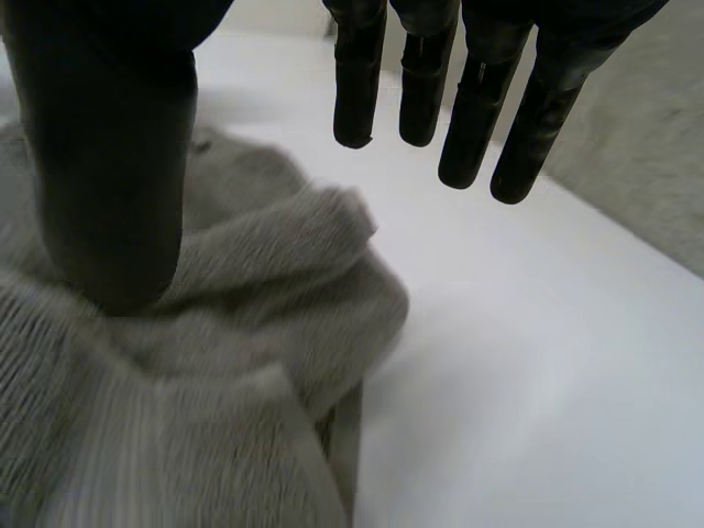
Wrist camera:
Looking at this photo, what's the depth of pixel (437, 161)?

The depth is 59.5cm.

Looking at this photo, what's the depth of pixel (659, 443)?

The depth is 30.1cm.

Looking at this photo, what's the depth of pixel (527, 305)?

The depth is 39.4cm.

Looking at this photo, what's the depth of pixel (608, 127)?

The depth is 60.0cm.

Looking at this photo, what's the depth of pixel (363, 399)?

The depth is 26.6cm.

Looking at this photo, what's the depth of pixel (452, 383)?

The depth is 29.6cm.

